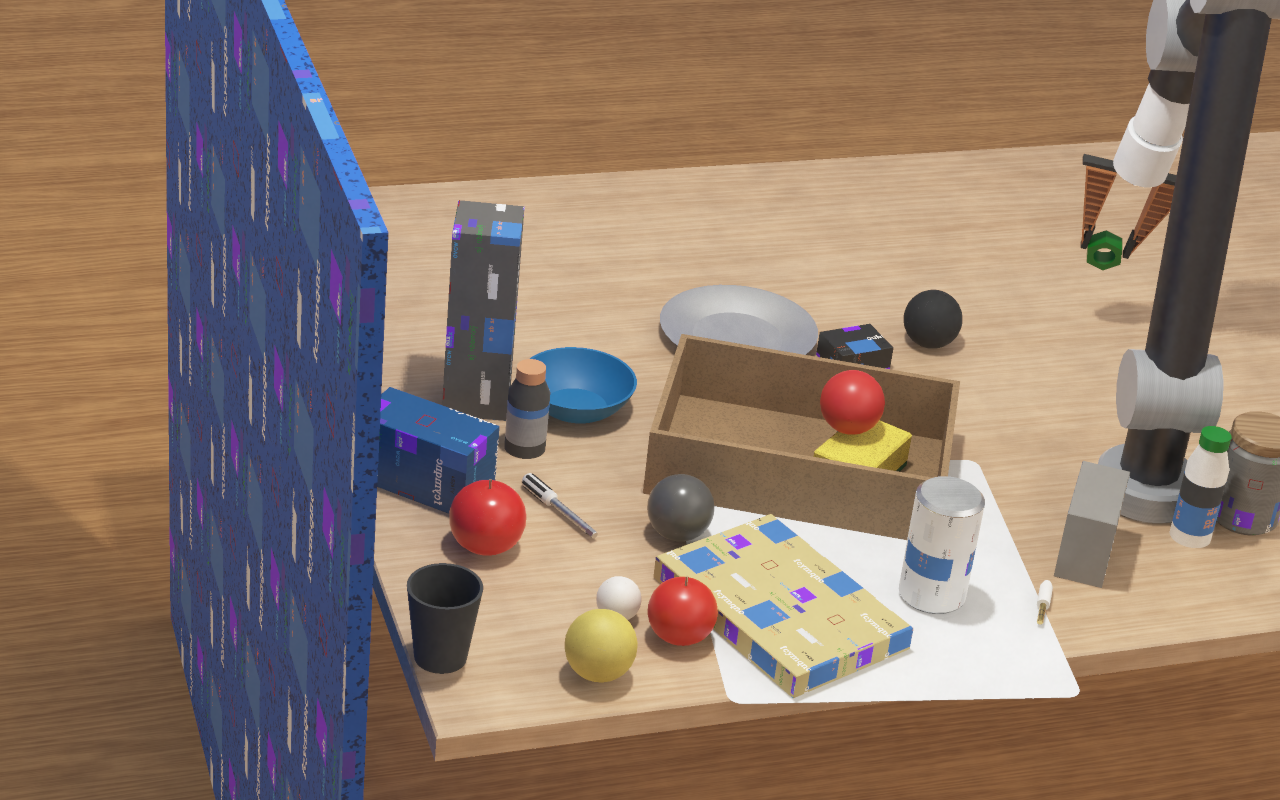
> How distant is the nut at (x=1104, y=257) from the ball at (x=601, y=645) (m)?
approx. 0.92 m
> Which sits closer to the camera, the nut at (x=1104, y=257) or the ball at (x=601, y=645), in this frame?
the ball
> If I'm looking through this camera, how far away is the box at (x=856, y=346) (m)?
approx. 2.79 m
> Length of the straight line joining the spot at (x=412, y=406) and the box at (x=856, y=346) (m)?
approx. 0.54 m
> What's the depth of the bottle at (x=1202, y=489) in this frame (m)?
approx. 2.54 m
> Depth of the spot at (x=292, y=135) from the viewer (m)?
approx. 2.16 m
